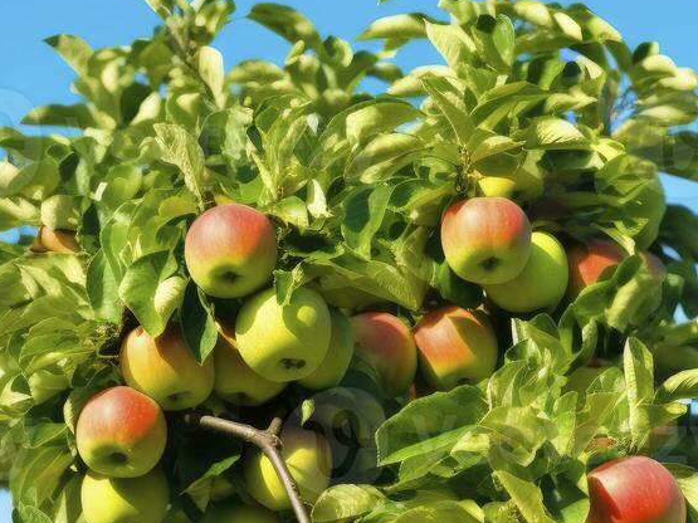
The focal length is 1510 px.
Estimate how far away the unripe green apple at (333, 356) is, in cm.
400.4
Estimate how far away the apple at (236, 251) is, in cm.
378.5
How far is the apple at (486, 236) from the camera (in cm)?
404.7
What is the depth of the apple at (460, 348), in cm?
428.9
